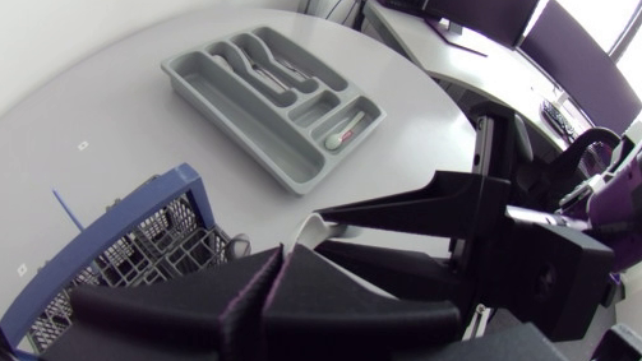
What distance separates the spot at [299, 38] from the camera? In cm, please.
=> Maybe 71.1 cm.
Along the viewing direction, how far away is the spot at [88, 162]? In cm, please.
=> It's about 35.2 cm away.
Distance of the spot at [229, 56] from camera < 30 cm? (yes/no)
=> no
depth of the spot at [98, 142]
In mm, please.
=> About 377 mm.
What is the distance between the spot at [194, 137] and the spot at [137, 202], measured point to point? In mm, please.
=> Straight line: 322 mm.
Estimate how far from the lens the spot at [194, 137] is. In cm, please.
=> 44.1 cm.
